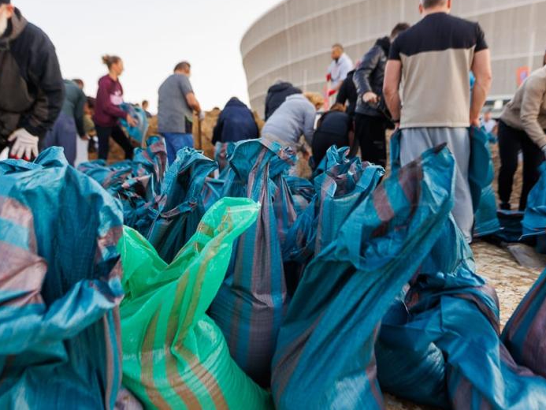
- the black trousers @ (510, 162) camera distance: 3.46 m
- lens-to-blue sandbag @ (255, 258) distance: 1.46 m
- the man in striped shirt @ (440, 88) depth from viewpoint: 2.67 m
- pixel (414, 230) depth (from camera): 1.13 m
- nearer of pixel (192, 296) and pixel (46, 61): Pixel (192, 296)
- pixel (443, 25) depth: 2.62 m
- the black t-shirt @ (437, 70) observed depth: 2.66 m
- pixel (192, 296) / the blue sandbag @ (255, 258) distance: 0.33 m
